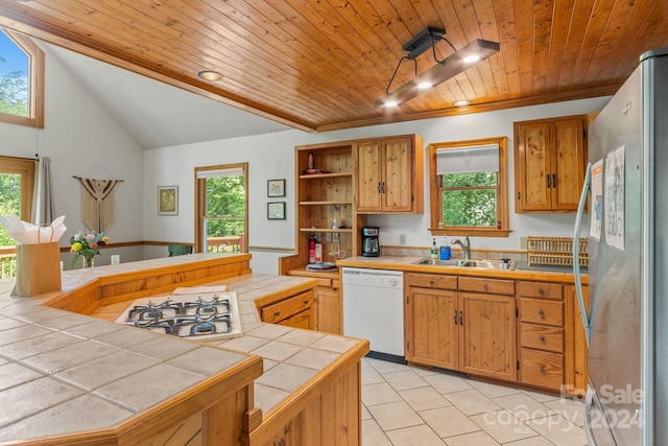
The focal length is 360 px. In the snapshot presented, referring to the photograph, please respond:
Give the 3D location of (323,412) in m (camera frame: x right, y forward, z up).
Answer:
(-0.04, 1.18, -0.62)

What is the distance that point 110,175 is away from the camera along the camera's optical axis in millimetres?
5723

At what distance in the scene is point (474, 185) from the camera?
3.77 m

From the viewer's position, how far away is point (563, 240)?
3139mm

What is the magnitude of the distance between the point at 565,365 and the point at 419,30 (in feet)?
8.60

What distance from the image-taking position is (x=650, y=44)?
93.5 inches

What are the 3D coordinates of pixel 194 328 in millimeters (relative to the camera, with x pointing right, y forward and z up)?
(-562, 1457, -425)

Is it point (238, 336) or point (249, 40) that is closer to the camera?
point (238, 336)

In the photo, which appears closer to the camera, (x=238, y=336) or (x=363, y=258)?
(x=238, y=336)

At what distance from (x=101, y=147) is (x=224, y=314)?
5.21m

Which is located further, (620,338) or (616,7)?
(616,7)

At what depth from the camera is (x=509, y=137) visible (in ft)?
11.6

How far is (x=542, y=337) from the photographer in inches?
111

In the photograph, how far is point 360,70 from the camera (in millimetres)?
2801

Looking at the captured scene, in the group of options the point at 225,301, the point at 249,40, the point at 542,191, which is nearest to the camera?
the point at 225,301

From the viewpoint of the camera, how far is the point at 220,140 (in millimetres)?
5352

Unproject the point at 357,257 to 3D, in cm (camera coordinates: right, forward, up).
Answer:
(25, 392, -37)

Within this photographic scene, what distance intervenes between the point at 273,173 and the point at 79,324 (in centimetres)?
395

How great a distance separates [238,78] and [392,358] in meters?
2.87

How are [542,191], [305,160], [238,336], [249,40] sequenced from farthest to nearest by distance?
[305,160] > [542,191] > [249,40] > [238,336]

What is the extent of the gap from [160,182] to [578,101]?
19.1 feet

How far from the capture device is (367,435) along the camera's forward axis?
7.67 ft

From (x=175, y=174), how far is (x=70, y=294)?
463cm
